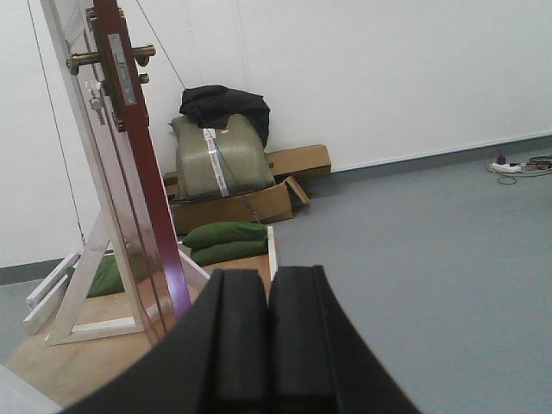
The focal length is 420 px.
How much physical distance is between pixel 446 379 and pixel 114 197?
115.8 centimetres

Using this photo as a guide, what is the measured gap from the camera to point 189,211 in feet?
8.756

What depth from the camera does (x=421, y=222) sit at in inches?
93.08

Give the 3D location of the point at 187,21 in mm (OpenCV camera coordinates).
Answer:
(-521, -1114, 2861)

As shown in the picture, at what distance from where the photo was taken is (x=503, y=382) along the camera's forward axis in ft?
4.070

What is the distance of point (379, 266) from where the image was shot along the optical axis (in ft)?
6.501

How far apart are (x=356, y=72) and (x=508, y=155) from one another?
1.297m

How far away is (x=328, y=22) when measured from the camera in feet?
9.394

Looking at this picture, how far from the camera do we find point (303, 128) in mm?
3096

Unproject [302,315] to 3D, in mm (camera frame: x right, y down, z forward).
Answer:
(8, 28, 94)

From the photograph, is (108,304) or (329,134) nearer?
(108,304)

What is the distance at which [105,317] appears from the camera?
1906 millimetres

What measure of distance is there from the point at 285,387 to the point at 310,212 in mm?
2721

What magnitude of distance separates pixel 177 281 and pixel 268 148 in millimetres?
2256

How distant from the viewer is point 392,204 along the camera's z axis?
105.15 inches

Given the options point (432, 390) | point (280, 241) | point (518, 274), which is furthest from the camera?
point (280, 241)

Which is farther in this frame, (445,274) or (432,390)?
(445,274)
